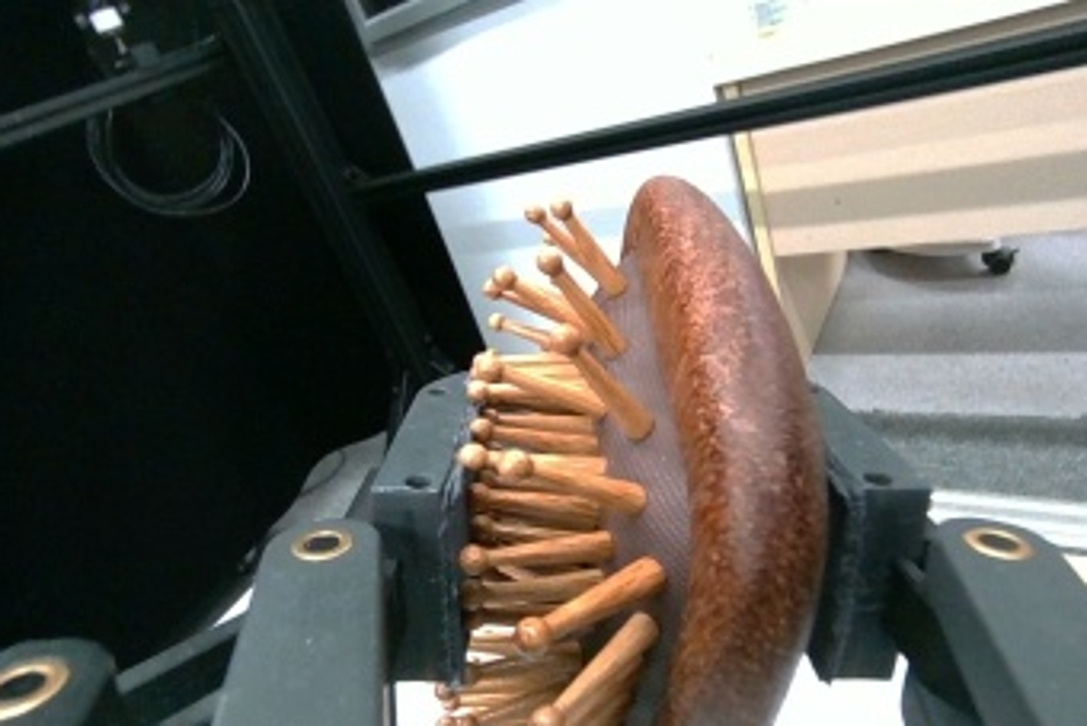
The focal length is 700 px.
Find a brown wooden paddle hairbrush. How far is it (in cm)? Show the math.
Position in the image: (644, 458)
Edge pixels: (461, 461), (824, 491)
Size in the image = √((824 - 461)² + (491 - 461)²) = 364 px
True size ≈ 4.2 cm
Depth = focal length · true size / size in the image = 700 · 4.2 / 364 = 8.1 cm
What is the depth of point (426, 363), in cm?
157.0
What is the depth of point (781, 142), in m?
1.236
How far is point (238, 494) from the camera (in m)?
1.452
